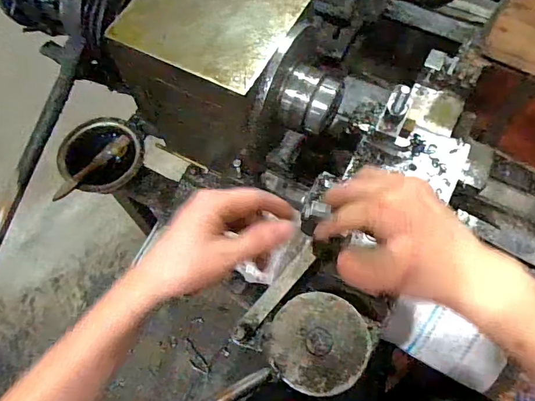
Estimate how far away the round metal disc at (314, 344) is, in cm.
42.8
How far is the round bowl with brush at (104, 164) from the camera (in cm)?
67.4
